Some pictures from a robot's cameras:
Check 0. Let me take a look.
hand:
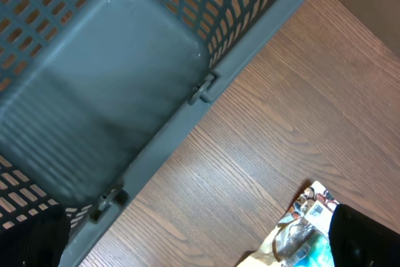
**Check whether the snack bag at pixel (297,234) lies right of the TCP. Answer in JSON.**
{"value": true}

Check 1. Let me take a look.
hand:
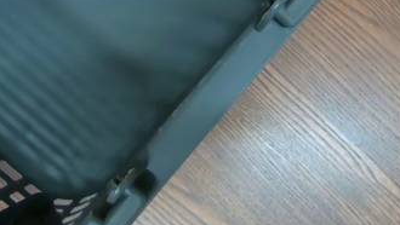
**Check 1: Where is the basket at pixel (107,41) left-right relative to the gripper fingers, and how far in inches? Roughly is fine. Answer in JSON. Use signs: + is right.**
{"right_in": -6}

